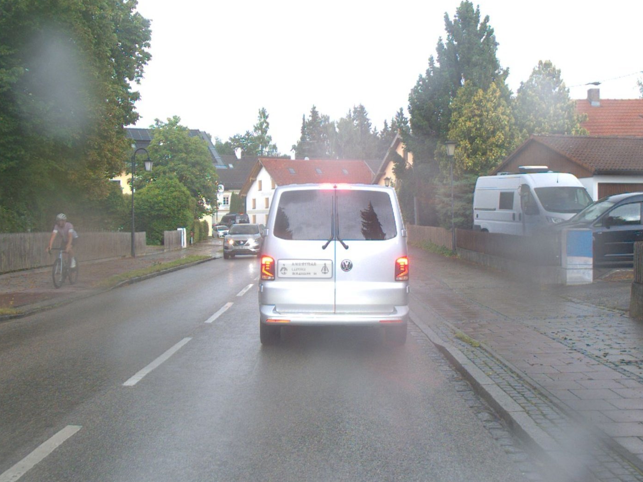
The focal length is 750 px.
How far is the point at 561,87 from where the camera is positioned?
30.8 metres

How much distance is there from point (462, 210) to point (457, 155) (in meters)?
2.78

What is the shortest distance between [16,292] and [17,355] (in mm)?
8390

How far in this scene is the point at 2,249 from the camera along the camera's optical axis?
19.5m

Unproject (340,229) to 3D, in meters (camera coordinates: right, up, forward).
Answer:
(0.21, 0.13, 8.75)

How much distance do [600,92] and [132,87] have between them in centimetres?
2513

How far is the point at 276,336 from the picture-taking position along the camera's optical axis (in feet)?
28.3

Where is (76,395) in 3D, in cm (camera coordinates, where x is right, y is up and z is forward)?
(-224, -134, 689)

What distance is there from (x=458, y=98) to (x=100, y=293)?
2096 cm

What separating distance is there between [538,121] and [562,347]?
24.2 m

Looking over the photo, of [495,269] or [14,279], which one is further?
[495,269]

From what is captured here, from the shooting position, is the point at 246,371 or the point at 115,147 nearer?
the point at 246,371

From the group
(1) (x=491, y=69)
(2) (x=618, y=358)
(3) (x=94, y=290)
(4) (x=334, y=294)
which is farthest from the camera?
(1) (x=491, y=69)

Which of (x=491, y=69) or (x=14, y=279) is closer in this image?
(x=14, y=279)

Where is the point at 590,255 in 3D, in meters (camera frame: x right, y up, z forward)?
(6.01, -0.30, 16.68)

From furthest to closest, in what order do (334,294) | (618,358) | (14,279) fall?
(14,279)
(334,294)
(618,358)

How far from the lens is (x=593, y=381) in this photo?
6.76m

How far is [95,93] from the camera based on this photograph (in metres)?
23.3

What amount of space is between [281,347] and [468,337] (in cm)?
250

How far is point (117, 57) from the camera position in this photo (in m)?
28.2

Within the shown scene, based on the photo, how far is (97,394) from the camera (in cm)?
662

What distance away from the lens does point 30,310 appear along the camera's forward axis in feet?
44.0

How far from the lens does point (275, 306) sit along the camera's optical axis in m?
8.66
